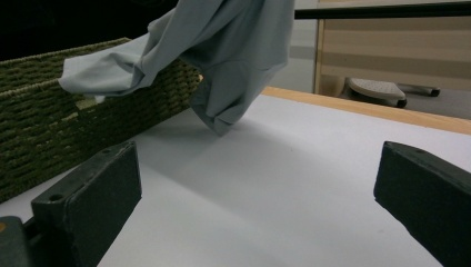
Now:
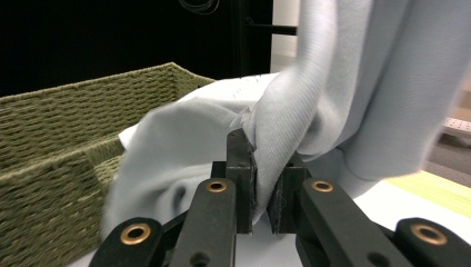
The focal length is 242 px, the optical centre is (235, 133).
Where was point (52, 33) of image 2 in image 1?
out of view
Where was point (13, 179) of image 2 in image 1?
[12, 95]
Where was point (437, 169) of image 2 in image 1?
hidden
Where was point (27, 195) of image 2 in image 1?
[22, 109]
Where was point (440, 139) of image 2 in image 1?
[373, 104]
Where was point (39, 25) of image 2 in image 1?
out of view
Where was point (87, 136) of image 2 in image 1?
hidden
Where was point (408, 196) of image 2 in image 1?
[309, 106]
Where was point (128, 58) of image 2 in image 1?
hidden
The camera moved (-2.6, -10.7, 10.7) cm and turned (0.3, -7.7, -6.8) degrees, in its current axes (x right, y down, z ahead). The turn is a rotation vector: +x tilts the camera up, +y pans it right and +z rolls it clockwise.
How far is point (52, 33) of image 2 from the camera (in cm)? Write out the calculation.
In image 1: out of view, so can't triangulate
Depth ≈ 91.2 cm
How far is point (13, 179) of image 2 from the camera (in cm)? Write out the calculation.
In image 1: (12, 95)
Lens distortion: small
Without the rotation = (12, 95) rotated by (-0.3, 7.7, 6.8) degrees = (71, 78)
Parallax in y = 78 - 179 = -101 px
Pixels from centre = 78 - 133 = -55 px
Depth = (focal length * move down - pixels from centre * move ahead) / parallax = (242 * (-10.7) - (-55) * 10.7) / (-101) = (-2589.4 - (-588.5)) / (-101) = -2000.9 / (-101) = 19.8 cm
